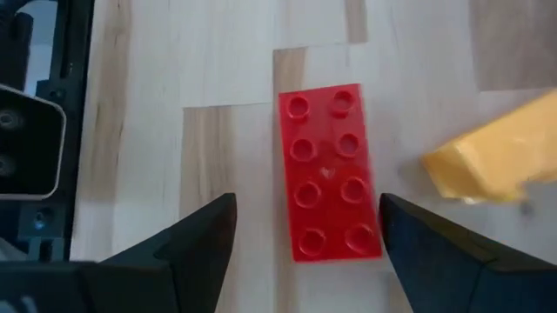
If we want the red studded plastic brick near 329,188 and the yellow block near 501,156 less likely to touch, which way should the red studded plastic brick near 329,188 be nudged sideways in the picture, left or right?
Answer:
Left
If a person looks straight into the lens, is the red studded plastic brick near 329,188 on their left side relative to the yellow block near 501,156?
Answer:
No
